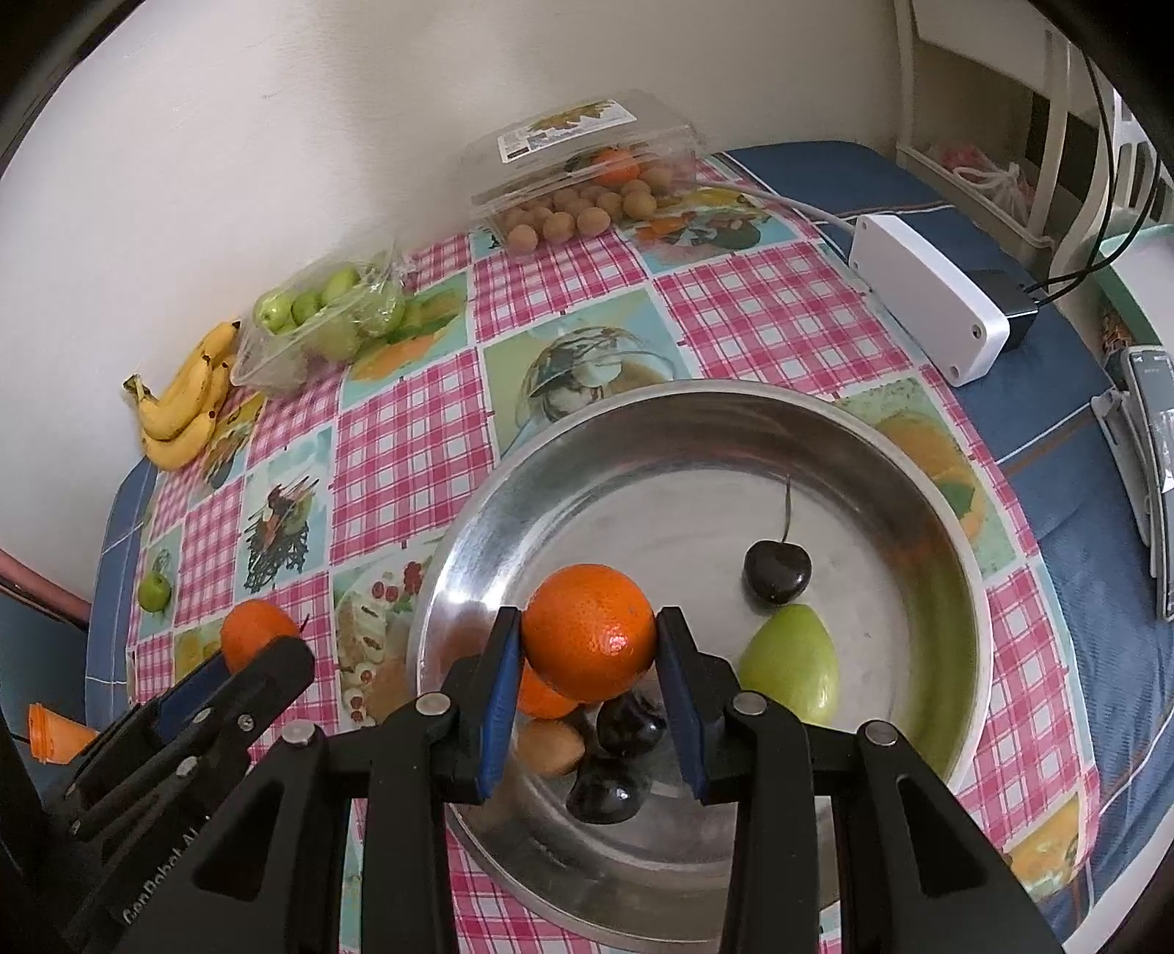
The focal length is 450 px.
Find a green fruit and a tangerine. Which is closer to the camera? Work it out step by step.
Green fruit: at (789, 664), depth ≈ 13.4 cm
Tangerine: at (588, 624), depth ≈ 10.4 cm
Depths: 10.4 < 13.4
Closer to the camera: tangerine
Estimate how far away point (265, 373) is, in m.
0.299
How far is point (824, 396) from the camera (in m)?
0.205
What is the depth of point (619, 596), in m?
0.108
